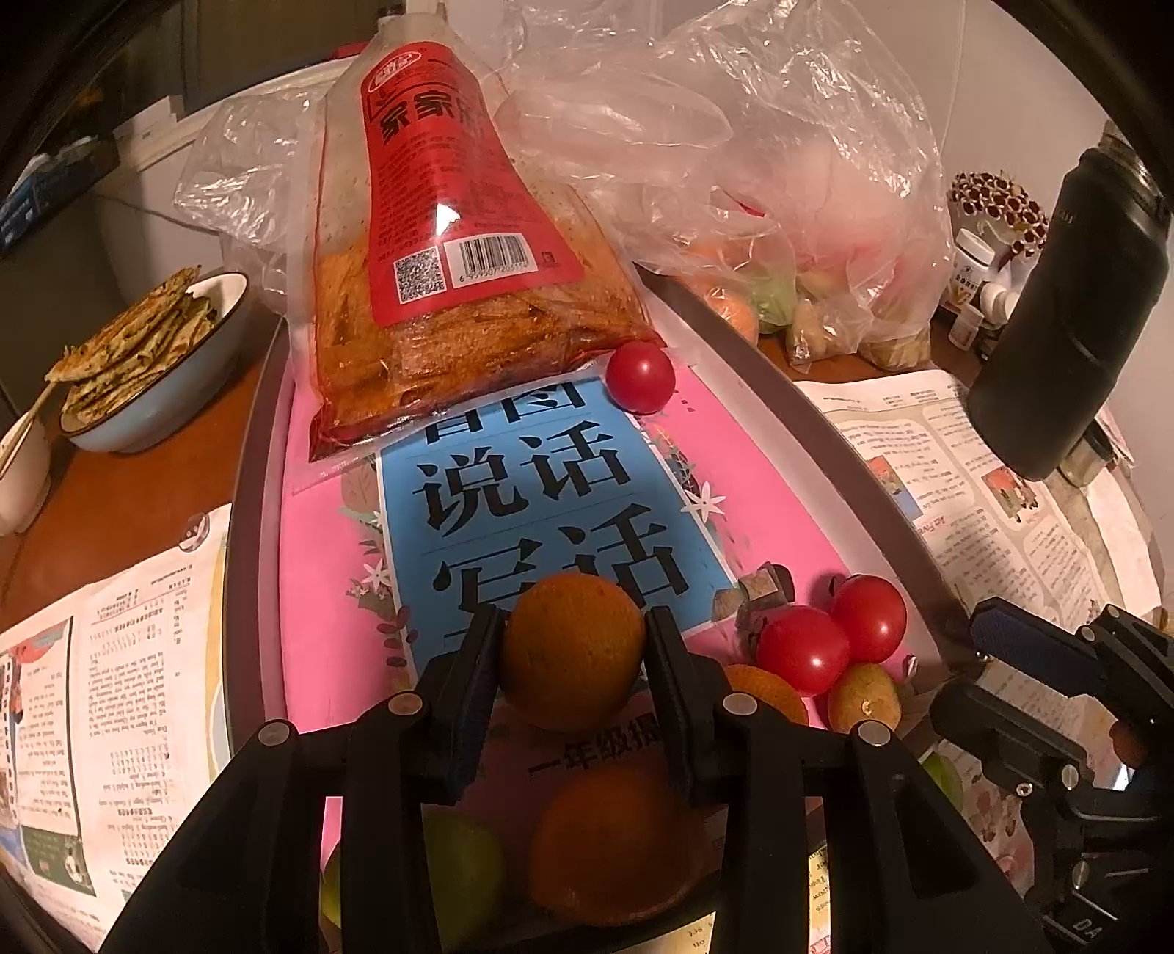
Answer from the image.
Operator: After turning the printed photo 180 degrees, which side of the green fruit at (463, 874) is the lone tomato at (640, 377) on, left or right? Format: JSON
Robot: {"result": "left"}
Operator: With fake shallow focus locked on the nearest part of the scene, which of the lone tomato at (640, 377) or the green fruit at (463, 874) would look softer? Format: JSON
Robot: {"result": "the lone tomato"}
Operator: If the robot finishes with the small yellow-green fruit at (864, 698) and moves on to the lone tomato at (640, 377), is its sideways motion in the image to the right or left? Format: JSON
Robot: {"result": "left"}
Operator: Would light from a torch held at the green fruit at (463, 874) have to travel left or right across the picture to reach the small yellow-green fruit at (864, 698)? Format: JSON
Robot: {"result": "right"}
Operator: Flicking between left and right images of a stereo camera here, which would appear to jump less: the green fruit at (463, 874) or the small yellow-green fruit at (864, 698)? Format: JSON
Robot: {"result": "the small yellow-green fruit"}
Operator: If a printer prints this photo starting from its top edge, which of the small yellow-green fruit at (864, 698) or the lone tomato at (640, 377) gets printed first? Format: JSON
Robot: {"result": "the lone tomato"}
